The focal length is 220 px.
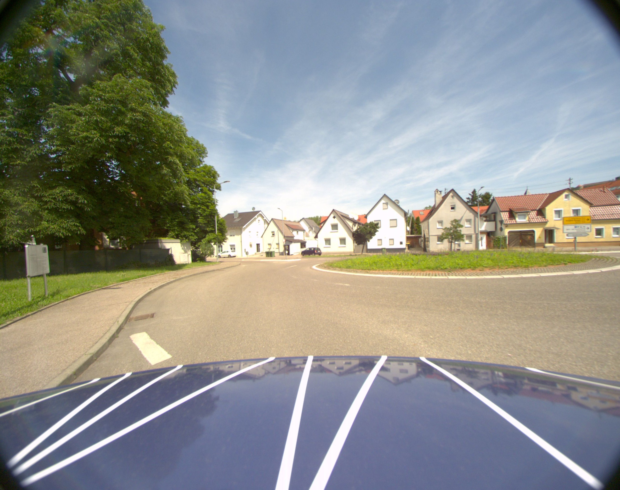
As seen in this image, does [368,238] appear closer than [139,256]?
No

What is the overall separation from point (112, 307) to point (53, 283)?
696 centimetres

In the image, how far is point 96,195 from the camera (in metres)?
13.8

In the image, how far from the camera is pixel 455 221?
88.6ft

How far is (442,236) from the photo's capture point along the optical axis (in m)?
27.1

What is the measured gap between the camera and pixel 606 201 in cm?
2775

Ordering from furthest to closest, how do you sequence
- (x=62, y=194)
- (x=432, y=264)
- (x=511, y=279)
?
1. (x=62, y=194)
2. (x=432, y=264)
3. (x=511, y=279)

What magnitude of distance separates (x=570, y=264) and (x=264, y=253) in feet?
129

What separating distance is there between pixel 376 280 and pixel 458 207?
29.5 metres

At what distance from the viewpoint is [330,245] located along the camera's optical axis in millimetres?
37445

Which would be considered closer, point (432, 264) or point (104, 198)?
point (432, 264)

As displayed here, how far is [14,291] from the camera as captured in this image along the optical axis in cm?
812

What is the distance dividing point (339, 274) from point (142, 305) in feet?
24.8

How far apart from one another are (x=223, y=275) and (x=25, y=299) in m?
7.62

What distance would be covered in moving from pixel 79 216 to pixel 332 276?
1642cm

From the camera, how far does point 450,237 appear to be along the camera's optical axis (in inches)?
1056

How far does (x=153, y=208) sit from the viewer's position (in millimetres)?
21222

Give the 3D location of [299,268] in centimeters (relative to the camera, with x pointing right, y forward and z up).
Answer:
(-81, 1521, -149)

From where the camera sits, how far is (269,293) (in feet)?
24.8

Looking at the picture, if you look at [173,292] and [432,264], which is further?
[432,264]

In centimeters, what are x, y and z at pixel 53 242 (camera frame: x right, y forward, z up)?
(-1599, 1350, 32)

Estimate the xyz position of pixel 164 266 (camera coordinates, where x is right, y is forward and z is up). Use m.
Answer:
(-11.88, 17.69, -1.51)

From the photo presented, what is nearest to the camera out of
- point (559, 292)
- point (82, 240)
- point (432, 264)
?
point (559, 292)
